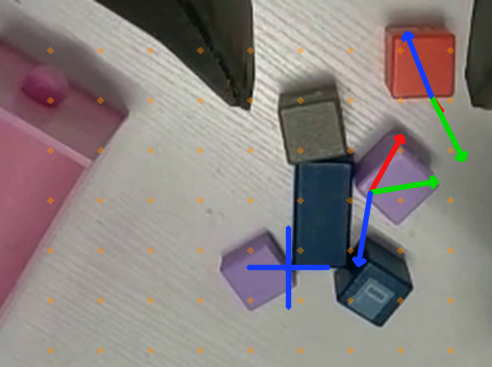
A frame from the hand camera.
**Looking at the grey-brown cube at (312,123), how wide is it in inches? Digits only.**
1.2

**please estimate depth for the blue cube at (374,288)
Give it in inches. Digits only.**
15.3

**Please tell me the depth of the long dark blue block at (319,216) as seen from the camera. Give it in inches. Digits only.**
15.4

